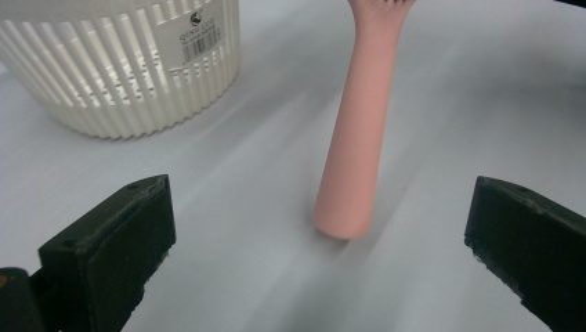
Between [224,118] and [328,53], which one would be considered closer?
[224,118]

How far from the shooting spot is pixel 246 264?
0.156 meters

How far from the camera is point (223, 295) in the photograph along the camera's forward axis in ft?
0.479

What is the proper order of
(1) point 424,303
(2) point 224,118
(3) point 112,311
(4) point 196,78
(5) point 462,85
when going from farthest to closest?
1. (5) point 462,85
2. (2) point 224,118
3. (4) point 196,78
4. (1) point 424,303
5. (3) point 112,311

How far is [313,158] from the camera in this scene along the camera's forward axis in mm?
202

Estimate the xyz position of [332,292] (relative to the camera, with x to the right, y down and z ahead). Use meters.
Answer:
(0.020, 0.063, 0.150)

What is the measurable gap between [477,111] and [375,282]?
0.576 ft

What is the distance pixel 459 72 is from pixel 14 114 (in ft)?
1.180

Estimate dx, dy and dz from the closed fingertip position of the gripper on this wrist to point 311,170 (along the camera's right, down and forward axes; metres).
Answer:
(0.002, -0.004, 0.082)

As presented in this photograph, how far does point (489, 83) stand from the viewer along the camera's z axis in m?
0.269

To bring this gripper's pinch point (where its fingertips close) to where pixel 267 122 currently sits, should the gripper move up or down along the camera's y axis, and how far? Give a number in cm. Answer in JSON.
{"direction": "up", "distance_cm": 4.0}

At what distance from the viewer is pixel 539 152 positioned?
21.9 centimetres

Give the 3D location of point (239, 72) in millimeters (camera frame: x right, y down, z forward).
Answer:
(-46, -80, 257)

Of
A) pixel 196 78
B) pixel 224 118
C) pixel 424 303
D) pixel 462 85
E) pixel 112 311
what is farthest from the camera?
pixel 462 85

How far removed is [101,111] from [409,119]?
0.212m

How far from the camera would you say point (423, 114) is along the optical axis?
0.238 meters

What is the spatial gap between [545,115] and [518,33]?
0.138 m

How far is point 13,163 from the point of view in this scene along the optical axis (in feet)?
0.604

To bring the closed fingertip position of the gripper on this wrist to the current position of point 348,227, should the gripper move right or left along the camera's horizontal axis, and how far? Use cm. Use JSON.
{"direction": "right", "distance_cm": 1.8}

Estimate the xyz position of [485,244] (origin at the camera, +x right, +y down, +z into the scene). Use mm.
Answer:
(54, 22, 83)

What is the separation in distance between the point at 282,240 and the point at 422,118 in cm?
15.0

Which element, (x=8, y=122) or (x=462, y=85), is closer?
(x=8, y=122)

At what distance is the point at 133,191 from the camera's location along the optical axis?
0.251ft

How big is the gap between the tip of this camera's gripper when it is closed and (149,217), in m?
0.060

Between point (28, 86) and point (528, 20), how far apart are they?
0.483m

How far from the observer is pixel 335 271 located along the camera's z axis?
0.515ft

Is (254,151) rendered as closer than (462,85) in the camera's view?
Yes
